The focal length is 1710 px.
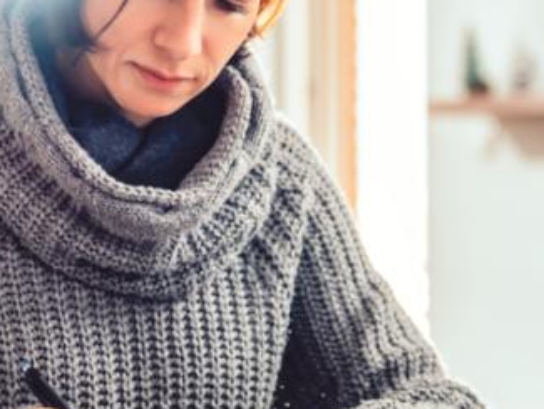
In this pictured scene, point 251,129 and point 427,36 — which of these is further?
point 427,36

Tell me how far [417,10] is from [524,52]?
0.68 meters

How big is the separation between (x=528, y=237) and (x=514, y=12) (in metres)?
0.61

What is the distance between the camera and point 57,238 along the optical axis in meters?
1.46

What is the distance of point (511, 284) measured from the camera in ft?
15.3

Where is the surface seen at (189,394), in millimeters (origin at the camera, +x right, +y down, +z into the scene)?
(-74, 171, 1544)

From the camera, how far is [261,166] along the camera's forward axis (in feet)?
5.24

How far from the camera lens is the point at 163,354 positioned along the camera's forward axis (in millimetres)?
1533

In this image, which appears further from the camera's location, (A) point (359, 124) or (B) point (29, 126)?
(A) point (359, 124)

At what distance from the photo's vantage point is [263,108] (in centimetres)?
158

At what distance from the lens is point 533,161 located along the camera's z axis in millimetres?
4606

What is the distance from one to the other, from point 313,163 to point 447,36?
126 inches

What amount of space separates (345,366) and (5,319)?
34 cm

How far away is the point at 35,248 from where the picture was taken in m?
1.47

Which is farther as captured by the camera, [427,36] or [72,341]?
[427,36]

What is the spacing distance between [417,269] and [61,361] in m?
3.74

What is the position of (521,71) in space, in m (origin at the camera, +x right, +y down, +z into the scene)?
(0.67, -0.36, 4.55)

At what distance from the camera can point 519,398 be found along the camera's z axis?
15.1ft

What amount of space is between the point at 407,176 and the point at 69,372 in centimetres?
380

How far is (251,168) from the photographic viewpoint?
158 centimetres

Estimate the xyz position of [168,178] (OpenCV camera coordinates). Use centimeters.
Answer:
(-10, -2, 158)
